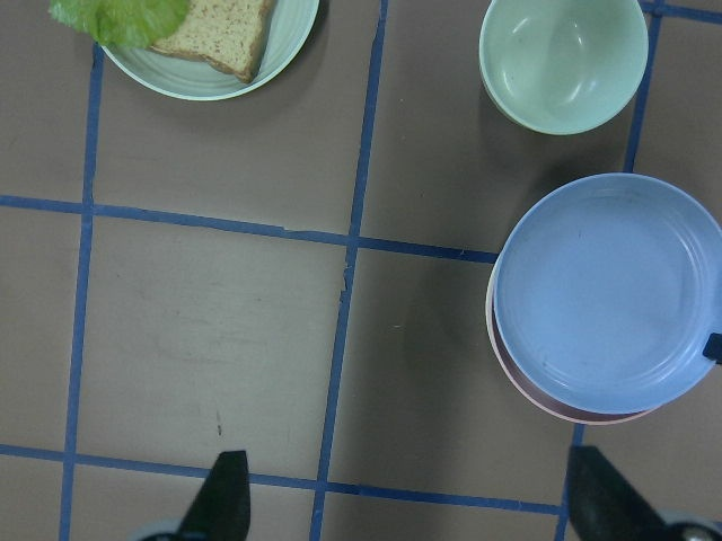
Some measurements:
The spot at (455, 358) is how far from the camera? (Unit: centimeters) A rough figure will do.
51 cm
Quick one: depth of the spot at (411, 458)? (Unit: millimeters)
521 mm
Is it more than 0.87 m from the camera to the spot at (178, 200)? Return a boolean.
false
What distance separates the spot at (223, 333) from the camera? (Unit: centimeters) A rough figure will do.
50 cm
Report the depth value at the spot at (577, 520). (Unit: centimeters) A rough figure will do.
13 cm
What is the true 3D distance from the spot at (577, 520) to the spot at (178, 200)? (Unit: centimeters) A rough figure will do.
43 cm
